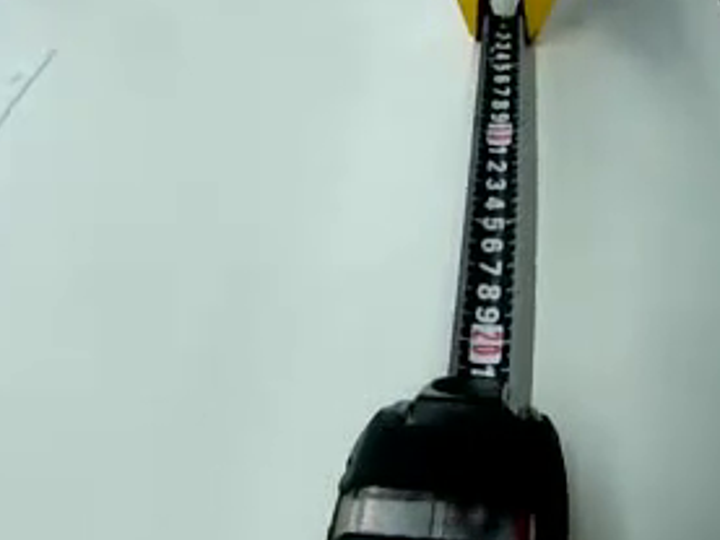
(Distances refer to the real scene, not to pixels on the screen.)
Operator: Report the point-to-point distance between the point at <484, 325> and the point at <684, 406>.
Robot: approx 78 mm
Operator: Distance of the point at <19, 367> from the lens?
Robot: 245 mm from the camera.
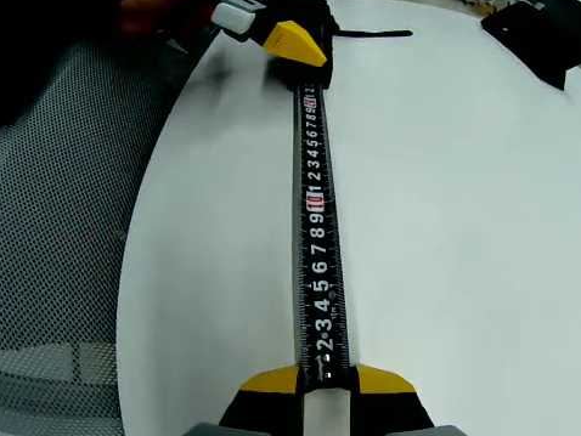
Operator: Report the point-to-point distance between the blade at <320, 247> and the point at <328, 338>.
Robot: approx 47 mm
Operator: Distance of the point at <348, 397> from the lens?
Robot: 108 mm from the camera.
